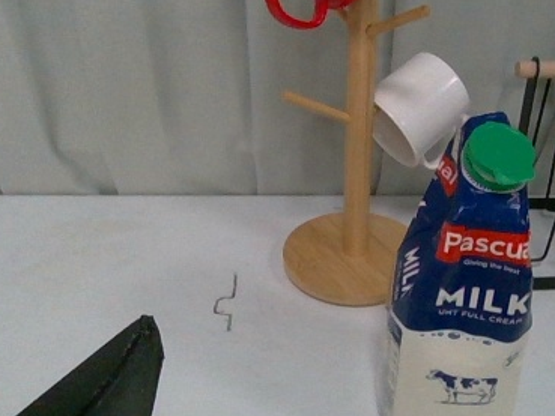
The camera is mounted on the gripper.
- Where, right or left, would the green cap located at 498,152 be in a top-bottom flipped copy of the picture?
- Right.
- Using the usual image convention with the origin at the top-left corner, which has a greater row index: the wooden mug tree located at 337,256 or the green cap located at 498,152?
- The wooden mug tree.
- If this photo were rotated 90 degrees counterclockwise, would the wooden mug tree located at 337,256 be above or below the green cap located at 498,152?
- Below.
- Is `depth(the wooden mug tree located at 337,256) - depth(the green cap located at 498,152)` negative or positive?
- Positive.
- With a depth crop keeping only points closer than some threshold, which of the green cap located at 498,152 or the wooden mug tree located at 337,256 could be kept while the other is removed?
- The green cap.
